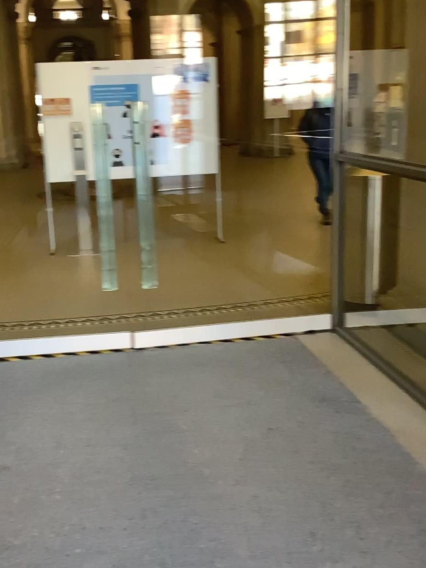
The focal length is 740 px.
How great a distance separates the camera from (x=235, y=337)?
469 cm

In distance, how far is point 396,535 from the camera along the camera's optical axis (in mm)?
2626

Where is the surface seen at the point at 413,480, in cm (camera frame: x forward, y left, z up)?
(299, -79, -77)

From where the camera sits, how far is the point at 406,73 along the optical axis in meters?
4.23

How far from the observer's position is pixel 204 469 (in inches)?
123

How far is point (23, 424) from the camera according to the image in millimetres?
3538

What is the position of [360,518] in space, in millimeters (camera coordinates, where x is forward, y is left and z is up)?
(2740, -536, -851)

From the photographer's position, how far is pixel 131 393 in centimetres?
392

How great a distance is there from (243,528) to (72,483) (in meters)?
0.75

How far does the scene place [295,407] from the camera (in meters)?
3.71

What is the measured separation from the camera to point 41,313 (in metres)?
4.86

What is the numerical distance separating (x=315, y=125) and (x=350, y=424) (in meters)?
2.10

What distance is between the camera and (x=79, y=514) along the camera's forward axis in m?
2.78

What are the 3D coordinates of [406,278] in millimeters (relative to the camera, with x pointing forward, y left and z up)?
(4492, -1153, 34)
